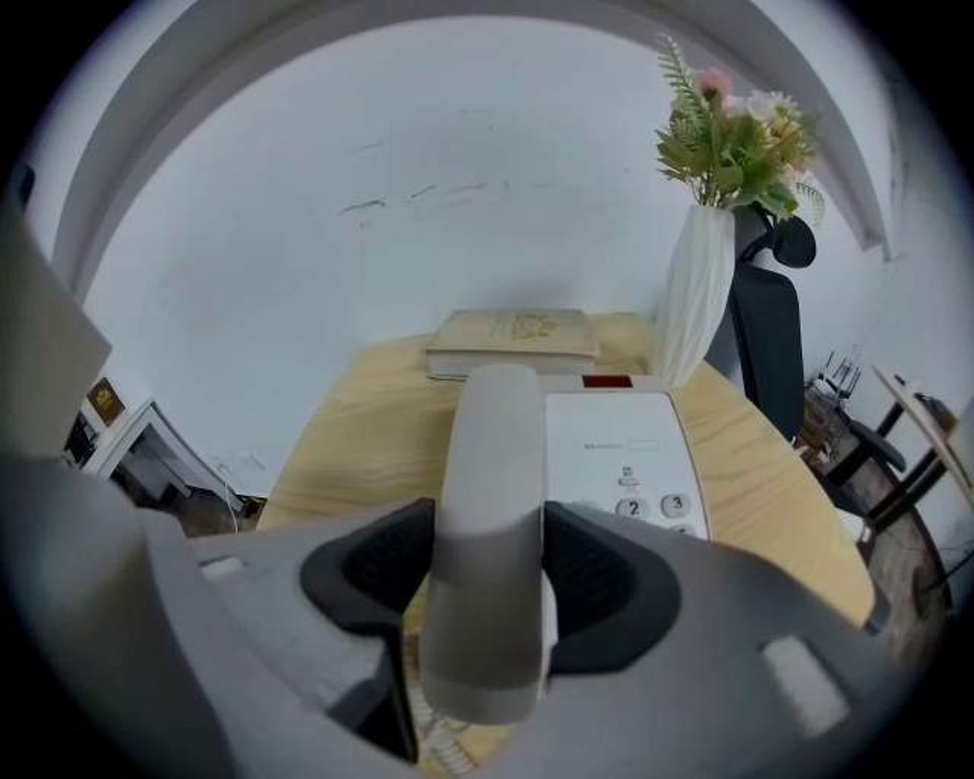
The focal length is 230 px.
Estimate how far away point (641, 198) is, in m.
0.316
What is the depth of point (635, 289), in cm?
43.0
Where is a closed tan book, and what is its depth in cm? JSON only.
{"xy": [513, 340], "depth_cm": 29.0}
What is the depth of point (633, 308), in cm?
45.6
